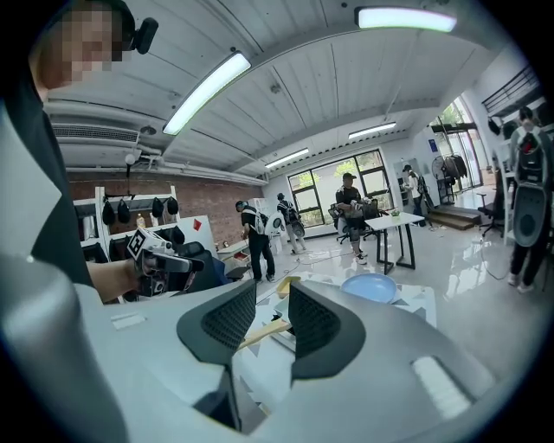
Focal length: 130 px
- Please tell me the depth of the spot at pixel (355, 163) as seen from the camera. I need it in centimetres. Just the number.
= 393.6
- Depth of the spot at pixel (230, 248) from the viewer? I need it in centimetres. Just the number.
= 288.9
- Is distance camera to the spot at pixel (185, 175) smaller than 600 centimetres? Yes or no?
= Yes
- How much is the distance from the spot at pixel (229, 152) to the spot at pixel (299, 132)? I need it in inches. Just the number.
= 65.7
